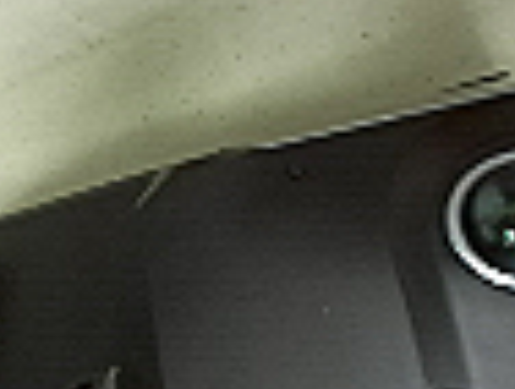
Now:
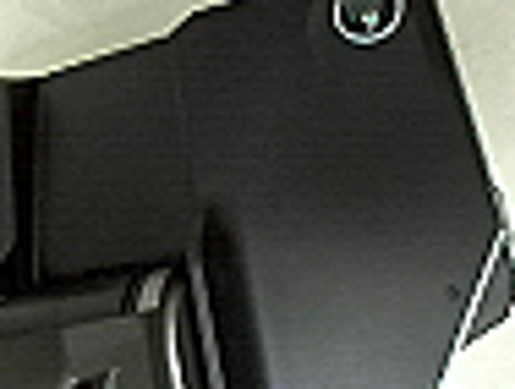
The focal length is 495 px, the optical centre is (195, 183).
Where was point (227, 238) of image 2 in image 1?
out of view
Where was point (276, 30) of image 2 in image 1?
[323, 235]
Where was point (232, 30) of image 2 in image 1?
[238, 227]
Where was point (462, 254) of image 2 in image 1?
out of view
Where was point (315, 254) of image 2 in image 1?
out of view
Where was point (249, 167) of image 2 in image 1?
out of view
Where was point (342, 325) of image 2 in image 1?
out of view
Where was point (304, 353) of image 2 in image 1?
out of view
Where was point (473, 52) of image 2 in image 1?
out of view
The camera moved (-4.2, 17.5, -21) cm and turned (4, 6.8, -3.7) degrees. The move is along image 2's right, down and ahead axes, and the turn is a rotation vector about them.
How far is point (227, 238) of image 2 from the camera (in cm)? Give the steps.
Match in image 1: out of view, so can't triangulate
Depth ≈ 40.5 cm
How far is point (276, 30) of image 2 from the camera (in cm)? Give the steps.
Match in image 1: (323, 235)
Lens distortion: small
With the camera's turn undone = (323, 235) rotated by (-4, -6.8, 3.7) degrees = (258, 275)
Disparity in y = 275 - 30 = 245 px
Pixels from centre = 275 - 183 = 92 px
Depth = (focal length · move down - pixels from centre · move ahead) / disparity = (495 · 17.5 - 92 · (-21)) / 245 = (8662.5 - (-1932)) / 245 = 10594.5 / 245 = 43.2 cm
